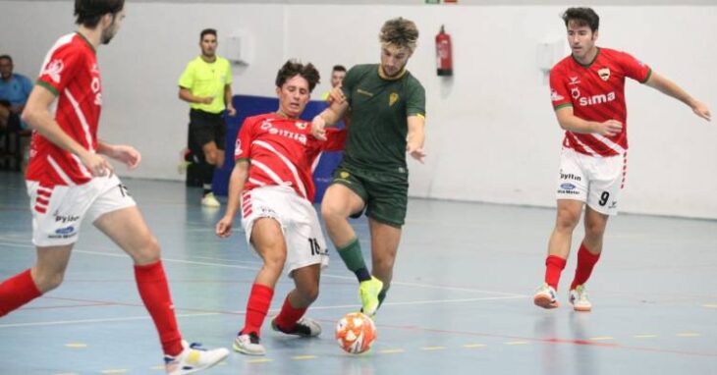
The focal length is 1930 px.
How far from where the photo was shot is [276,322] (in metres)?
11.0

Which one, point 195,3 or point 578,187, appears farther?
point 195,3

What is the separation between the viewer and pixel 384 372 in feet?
31.1

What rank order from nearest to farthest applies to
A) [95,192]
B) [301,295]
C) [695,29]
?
[95,192]
[301,295]
[695,29]

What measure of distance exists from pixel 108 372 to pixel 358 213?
8.44ft

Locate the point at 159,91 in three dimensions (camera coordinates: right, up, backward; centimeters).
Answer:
(-337, 162, -3263)

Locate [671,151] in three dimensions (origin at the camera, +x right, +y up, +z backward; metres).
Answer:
(4.13, 0.47, -25.44)

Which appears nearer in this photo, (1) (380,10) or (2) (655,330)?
(2) (655,330)

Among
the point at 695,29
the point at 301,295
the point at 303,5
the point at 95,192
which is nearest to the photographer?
the point at 95,192

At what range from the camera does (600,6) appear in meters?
26.1

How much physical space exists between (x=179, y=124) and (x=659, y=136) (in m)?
9.69

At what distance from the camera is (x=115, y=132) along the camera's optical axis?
33.6m

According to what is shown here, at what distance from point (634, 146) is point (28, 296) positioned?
58.3 ft

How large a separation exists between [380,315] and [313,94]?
17.9 metres

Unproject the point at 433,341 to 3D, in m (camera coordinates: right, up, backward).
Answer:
(0.42, -0.87, -10.88)

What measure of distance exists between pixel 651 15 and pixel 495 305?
13063 mm

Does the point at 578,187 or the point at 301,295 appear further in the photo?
the point at 578,187

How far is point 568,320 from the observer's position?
40.7 feet

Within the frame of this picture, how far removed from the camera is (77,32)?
870 cm

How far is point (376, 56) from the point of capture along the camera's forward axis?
28888mm

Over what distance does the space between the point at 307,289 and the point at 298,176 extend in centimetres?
65

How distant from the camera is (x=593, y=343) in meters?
11.0

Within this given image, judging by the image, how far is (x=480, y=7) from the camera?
27.7 meters
